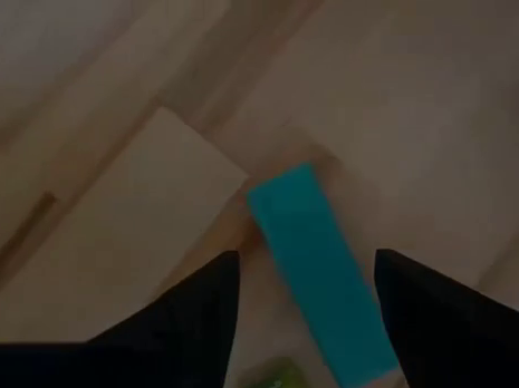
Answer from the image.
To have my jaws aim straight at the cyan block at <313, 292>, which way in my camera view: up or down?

down

